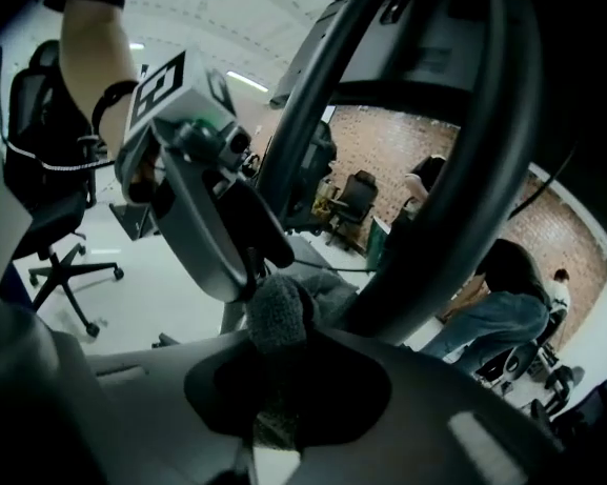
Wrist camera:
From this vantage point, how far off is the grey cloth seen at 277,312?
7.6 cm from the camera.
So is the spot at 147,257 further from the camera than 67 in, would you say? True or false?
false
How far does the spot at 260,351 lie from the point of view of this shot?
The camera is 6.7 cm from the spot at 260,351.
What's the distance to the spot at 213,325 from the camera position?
It's roughly 69.1 cm from the lens.
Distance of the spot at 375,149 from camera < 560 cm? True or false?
true
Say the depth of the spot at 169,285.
Its depth is about 74.6 cm.
